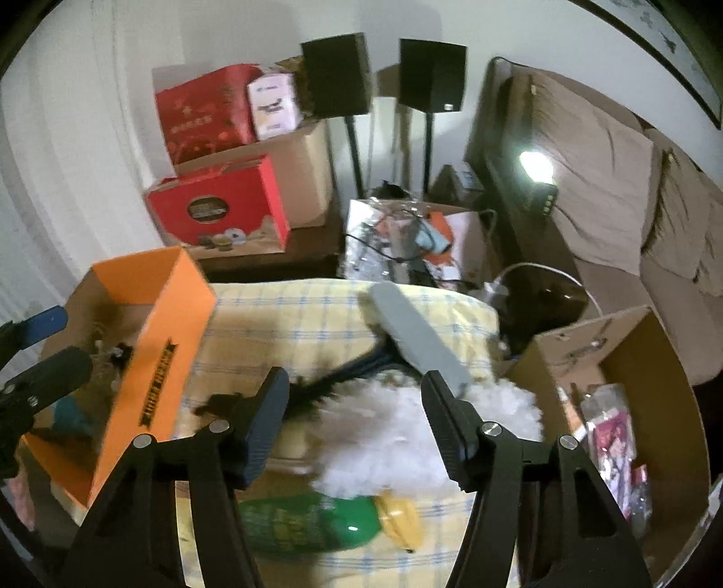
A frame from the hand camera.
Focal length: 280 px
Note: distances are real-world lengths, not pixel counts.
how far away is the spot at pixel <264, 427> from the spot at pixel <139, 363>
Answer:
around 190 mm
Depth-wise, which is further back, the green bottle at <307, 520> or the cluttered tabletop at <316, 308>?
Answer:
the cluttered tabletop
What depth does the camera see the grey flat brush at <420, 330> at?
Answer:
around 258 mm
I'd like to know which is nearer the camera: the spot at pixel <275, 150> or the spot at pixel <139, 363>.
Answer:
the spot at pixel <139, 363>
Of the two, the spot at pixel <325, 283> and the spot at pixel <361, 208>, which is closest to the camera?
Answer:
the spot at pixel <325, 283>
